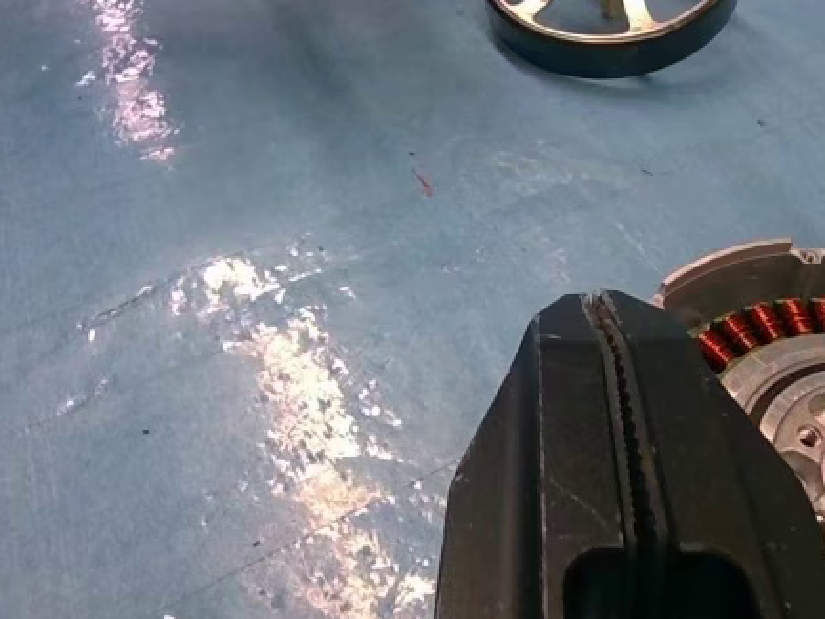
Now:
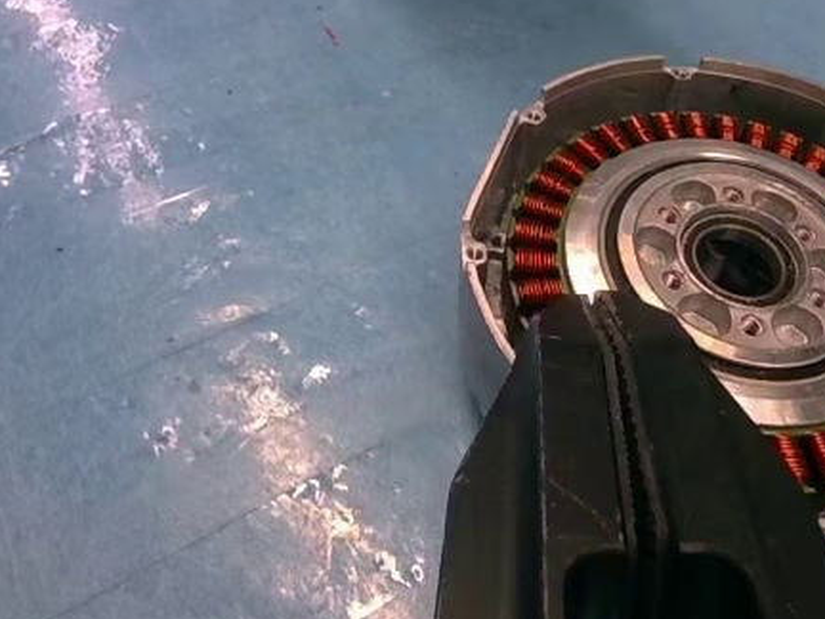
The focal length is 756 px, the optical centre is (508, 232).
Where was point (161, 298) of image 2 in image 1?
[247, 493]
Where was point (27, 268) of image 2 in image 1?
[113, 453]
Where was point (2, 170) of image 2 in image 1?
[94, 338]
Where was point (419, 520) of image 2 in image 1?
out of view
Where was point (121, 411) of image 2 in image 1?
out of view
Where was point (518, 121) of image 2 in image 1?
hidden
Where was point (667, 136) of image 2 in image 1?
[797, 331]
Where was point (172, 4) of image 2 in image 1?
[267, 151]
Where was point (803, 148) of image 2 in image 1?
out of view
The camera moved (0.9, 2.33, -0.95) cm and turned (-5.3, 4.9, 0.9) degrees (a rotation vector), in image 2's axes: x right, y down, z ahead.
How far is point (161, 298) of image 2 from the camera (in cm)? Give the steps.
Same point in image 1: (247, 493)
Lens distortion: small
With the camera's turn undone = (247, 493) rotated by (5.3, -4.9, -0.9) degrees = (184, 429)
Disparity in y = 429 - 298 = 131 px
Pixels from centre = 429 - 232 = 197 px
Depth = (focal length × move down - pixels from centre × move ahead) / disparity = (756 × 2.33 - 197 × (-0.95)) / 131 = (1761.48 - (-187.15)) / 131 = 1948.63 / 131 = 14.9 cm
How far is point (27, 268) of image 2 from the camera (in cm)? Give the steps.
Same point in image 1: (113, 453)
Lens distortion: small
With the camera's turn undone = (113, 453) rotated by (5.3, -4.9, -0.9) degrees = (40, 395)
Disparity in y = 395 - 268 = 127 px
Pixels from centre = 395 - 232 = 163 px
Depth = (focal length × move down - pixels from centre × move ahead) / disparity = (756 × 2.33 - 163 × (-0.95)) / 127 = (1761.48 - (-154.85)) / 127 = 1916.33 / 127 = 15.1 cm
